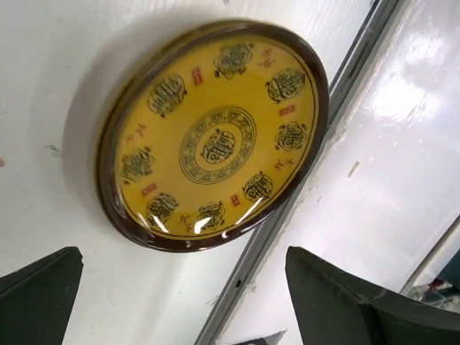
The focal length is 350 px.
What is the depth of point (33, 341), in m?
0.108
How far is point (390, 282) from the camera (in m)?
0.610
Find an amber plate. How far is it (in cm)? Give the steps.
Position in the image: (210, 137)
Edge pixels: (111, 221), (311, 49)
Apparent size = sqrt((311 - 111)**2 + (221 - 49)**2) = 264 px
Physical size ~ 15.1 cm
Depth = focal length * physical size / apparent size = 350 * 15.1 / 264 = 20.0 cm
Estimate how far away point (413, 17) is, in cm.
26.1
